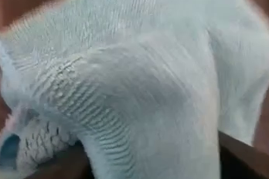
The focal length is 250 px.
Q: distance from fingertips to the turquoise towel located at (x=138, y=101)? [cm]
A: Around 3.7cm, I'd say.
